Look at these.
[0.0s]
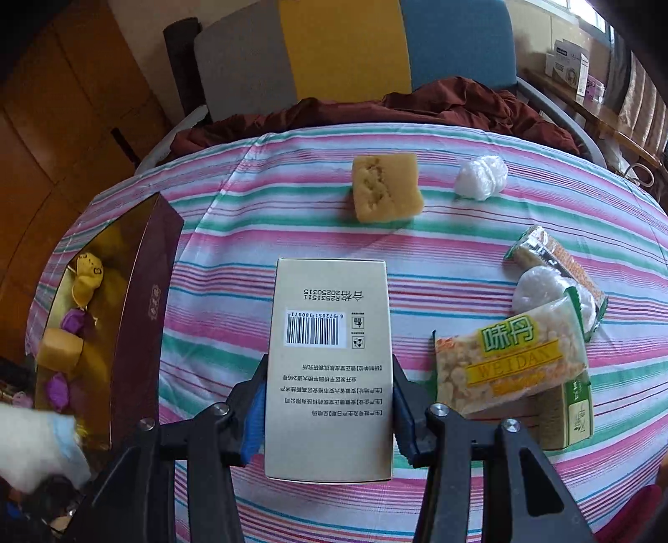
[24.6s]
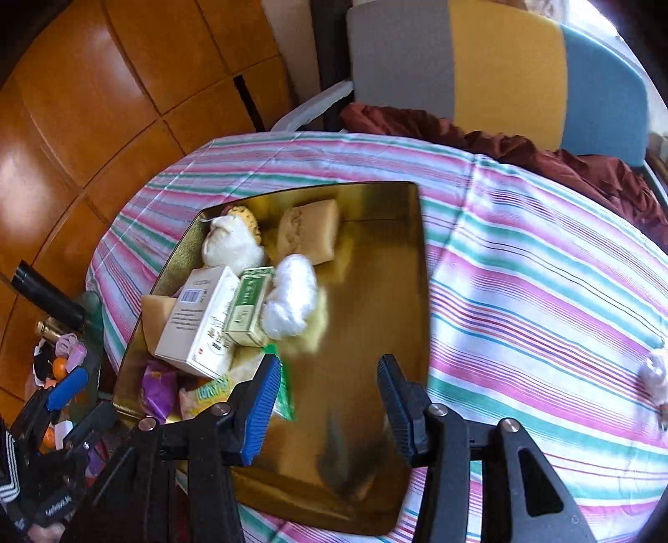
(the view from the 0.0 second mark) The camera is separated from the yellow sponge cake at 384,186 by 197 millimeters.
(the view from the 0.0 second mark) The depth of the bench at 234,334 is 185 millimeters.
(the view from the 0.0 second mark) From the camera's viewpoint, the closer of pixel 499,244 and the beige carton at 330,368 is the beige carton at 330,368.
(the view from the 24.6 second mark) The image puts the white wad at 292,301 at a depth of 201 millimeters.
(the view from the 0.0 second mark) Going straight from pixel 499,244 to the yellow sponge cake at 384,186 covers 112 millimeters.
